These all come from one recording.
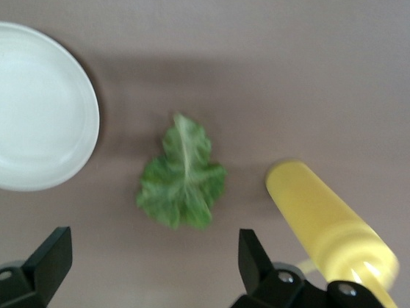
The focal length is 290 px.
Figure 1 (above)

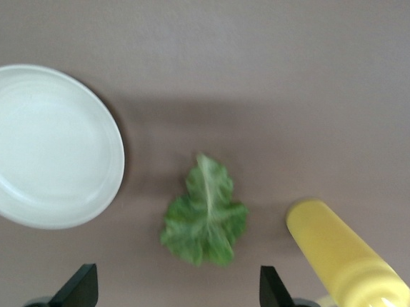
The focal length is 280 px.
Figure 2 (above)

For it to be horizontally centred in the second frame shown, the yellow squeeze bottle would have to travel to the left.
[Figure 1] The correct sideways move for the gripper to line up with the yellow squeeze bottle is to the right.
